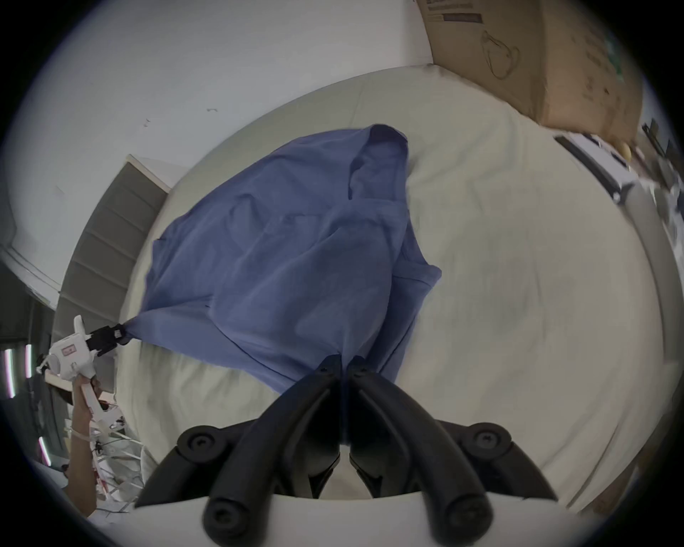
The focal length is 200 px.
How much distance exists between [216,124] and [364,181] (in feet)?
3.007

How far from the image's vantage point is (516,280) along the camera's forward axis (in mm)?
136

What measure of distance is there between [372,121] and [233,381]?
0.461 meters

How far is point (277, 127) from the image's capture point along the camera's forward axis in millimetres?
467

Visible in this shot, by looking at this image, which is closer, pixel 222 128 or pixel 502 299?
pixel 502 299

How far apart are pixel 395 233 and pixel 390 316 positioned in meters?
0.080

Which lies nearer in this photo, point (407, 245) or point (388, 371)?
point (388, 371)

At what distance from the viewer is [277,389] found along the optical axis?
0.168 meters

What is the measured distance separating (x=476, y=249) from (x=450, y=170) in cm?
11.3

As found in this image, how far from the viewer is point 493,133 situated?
0.205 meters

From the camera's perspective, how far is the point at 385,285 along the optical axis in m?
0.169

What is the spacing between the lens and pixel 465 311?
5.71 inches

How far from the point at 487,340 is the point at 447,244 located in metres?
0.093

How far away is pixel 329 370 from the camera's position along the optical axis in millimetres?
91

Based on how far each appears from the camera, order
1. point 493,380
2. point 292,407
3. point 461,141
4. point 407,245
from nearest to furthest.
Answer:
point 292,407
point 493,380
point 407,245
point 461,141

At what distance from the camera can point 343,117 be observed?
34.8 centimetres

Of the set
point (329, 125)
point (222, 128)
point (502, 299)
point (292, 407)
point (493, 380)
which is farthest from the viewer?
point (222, 128)

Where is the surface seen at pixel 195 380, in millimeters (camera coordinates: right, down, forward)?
(-211, 154, 216)

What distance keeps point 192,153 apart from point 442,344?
1.223m

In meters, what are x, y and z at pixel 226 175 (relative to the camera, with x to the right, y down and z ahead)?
(-0.307, -0.264, 0.444)

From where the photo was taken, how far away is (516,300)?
131 millimetres

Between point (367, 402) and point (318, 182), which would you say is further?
point (318, 182)

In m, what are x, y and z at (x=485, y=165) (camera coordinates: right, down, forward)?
(0.179, -0.136, 0.189)
